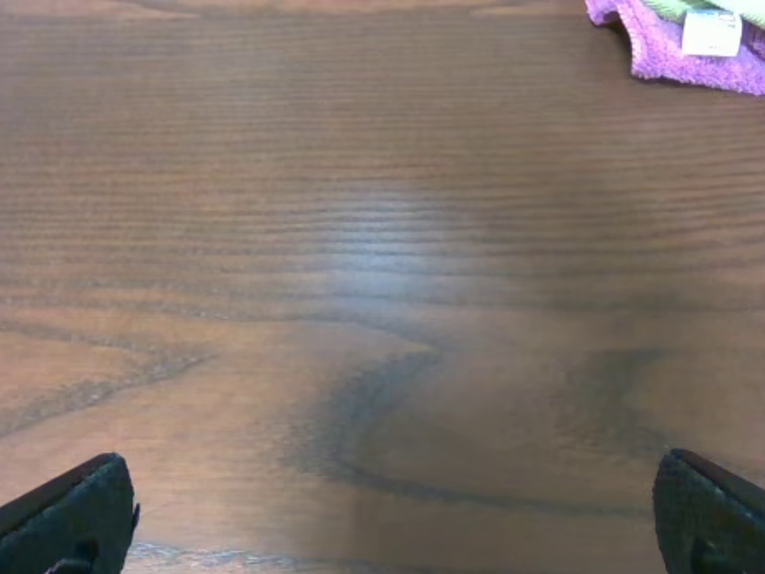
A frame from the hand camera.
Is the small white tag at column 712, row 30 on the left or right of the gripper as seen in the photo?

right

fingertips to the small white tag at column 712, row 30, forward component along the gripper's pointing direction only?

around 0.183 metres

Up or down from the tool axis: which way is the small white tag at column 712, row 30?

up

